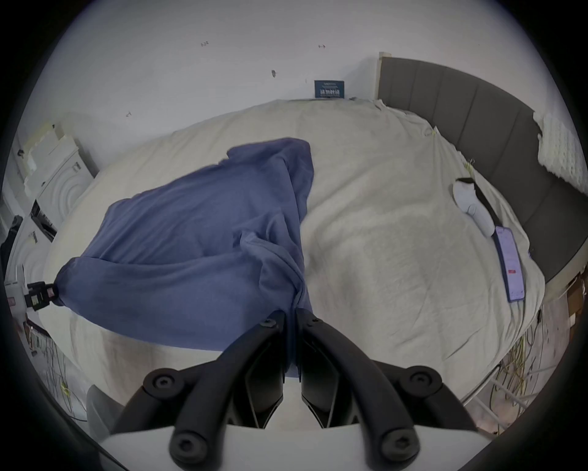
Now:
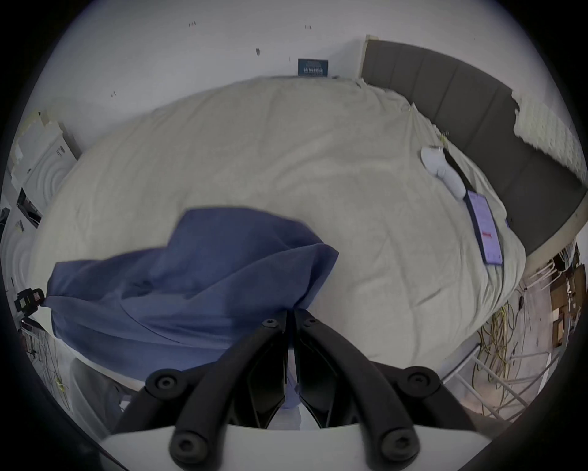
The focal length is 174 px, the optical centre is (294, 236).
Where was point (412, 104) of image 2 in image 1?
[435, 127]
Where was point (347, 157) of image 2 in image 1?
[385, 203]
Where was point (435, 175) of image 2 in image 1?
[466, 212]
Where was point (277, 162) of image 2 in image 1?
[316, 211]
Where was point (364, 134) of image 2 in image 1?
[398, 171]
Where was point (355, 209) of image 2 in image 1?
[398, 266]
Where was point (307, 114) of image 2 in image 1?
[337, 148]
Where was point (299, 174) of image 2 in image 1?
[340, 226]
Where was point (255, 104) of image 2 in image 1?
[279, 133]
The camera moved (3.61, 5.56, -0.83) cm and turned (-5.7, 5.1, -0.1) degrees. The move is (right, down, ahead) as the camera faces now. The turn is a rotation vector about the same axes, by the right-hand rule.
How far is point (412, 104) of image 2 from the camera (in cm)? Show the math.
Same point in image 1: (435, 127)
Lens distortion: too large to triangulate
Depth by eye ≈ 41.0 cm
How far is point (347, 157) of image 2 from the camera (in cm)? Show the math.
Same point in image 1: (385, 203)
Lens distortion: too large to triangulate
Depth by eye ≈ 27.1 cm
